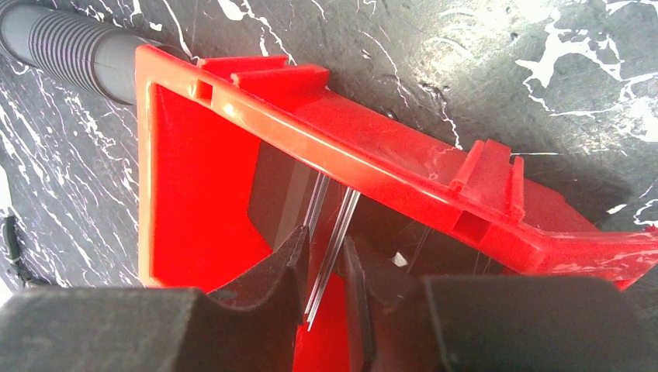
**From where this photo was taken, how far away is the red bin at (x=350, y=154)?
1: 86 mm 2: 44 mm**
1: 86 mm

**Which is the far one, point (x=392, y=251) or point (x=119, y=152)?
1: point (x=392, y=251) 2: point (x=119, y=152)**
2: point (x=119, y=152)

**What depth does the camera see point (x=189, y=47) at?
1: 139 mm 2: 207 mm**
2: 207 mm

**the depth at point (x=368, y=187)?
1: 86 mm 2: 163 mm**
1: 86 mm

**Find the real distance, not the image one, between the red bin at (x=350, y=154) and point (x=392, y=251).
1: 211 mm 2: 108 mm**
2: 108 mm

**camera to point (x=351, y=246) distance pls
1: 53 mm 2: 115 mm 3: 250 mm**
2: 115 mm

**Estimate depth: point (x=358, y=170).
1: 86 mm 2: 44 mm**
1: 86 mm

